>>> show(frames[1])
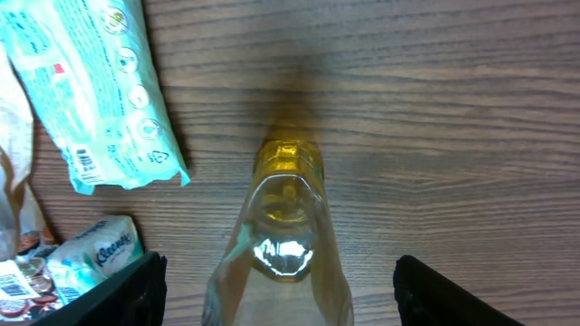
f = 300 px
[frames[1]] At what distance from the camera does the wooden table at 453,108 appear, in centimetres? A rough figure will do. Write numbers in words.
Eighteen centimetres

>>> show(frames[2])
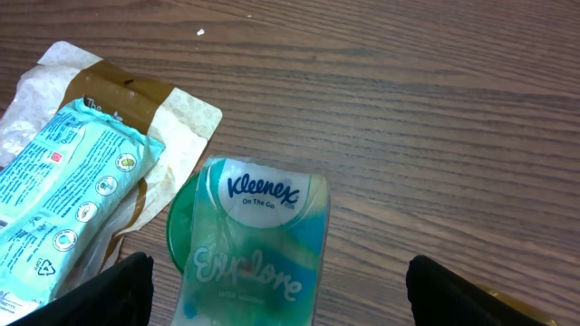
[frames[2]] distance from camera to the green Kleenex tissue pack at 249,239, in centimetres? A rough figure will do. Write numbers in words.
Eleven centimetres

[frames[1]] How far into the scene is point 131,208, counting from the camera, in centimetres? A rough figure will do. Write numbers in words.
Twenty-one centimetres

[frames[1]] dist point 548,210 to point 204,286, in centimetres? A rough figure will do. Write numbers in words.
Twenty-six centimetres

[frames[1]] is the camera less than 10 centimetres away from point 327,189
No

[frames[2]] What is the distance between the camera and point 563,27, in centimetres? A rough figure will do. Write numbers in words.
Twenty-four centimetres

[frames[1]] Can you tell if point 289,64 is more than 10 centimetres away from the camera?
Yes

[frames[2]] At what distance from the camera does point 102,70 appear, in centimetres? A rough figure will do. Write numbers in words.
Twenty-three centimetres

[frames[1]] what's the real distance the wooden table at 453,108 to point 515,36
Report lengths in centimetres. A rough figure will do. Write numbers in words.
Five centimetres

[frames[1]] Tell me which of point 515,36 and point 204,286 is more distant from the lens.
Point 204,286

